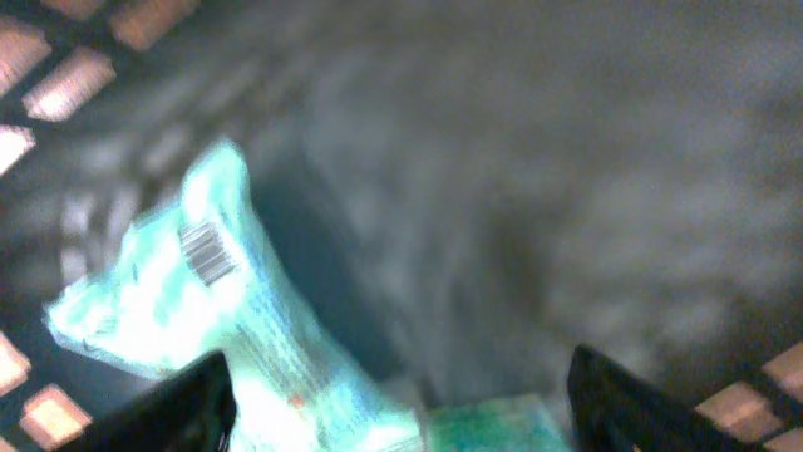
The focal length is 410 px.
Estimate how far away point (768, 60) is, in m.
0.150
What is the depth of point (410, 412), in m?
0.176
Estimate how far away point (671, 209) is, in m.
0.160
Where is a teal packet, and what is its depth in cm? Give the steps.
Location: (506, 425)
Edges: (427, 423), (555, 423)
Size in the image = 555 - 427 = 128 px
Physical size ≈ 5.6 cm
Depth = focal length * physical size / size in the image = 410 * 5.6 / 128 = 17.9 cm
